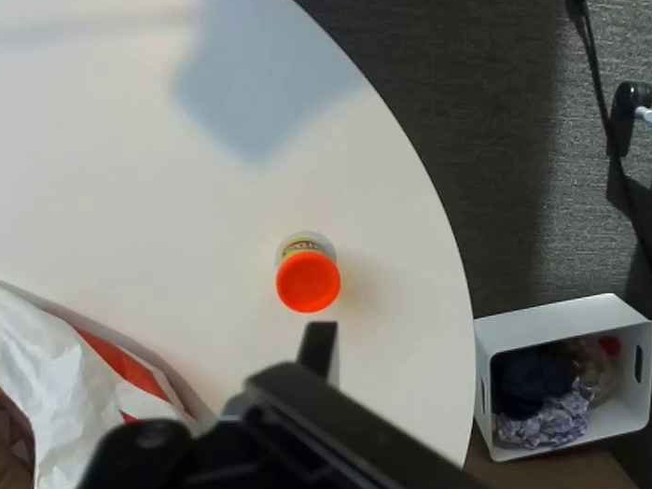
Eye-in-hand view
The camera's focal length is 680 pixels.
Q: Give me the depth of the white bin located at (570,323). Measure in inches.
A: Somewhere near 59.8 in.
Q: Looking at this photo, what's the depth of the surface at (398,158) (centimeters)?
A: Roughly 57.1 cm.
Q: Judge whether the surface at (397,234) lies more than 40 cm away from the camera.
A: Yes.
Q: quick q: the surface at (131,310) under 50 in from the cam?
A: Yes.
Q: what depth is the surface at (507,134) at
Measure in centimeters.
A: 143.4 cm.
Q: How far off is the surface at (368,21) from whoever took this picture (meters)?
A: Somewhere near 1.319 m.
